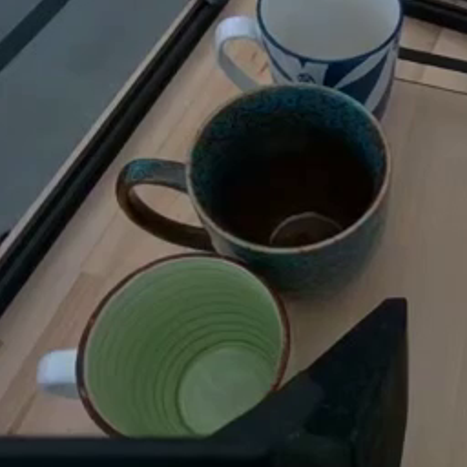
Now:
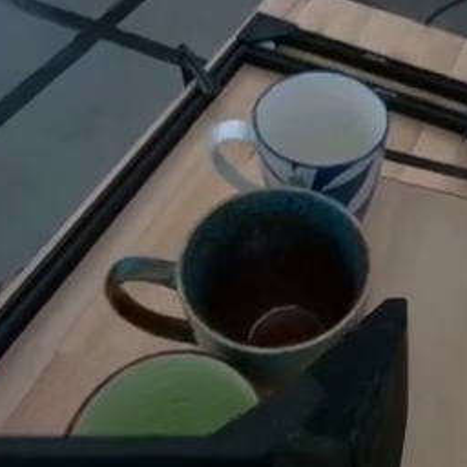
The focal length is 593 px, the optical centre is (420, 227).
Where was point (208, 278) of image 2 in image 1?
[220, 180]
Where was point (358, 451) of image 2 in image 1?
on the gripper
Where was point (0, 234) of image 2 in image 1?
[26, 167]
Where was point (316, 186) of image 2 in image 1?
[328, 83]
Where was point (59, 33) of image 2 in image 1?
out of view
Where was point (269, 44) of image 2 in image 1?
out of view
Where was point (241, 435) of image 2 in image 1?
on the gripper
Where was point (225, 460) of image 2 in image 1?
on the gripper
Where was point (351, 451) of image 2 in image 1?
on the gripper
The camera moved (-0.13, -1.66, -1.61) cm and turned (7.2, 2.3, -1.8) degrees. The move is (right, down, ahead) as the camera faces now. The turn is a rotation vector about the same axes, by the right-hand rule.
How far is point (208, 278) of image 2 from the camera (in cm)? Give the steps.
Same point in image 1: (220, 180)
Lens distortion: small
Corrected for the turn = (220, 180) rotated by (-7.2, -2.3, 1.8) degrees = (194, 248)
Disparity in y = 248 - 278 = -30 px
Pixels from centre = 248 - 227 = 21 px
Depth = (focal length * move down - pixels from centre * move ahead) / disparity = (593 * (-1.66) - 21 * (-1.61)) / (-30) = (-984.38 - (-33.81)) / (-30) = -950.57 / (-30) = 31.7 cm
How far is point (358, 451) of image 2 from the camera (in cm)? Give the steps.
Same point in image 1: it moves with the camera, so can't triangulate
Depth ≈ 6.0 cm
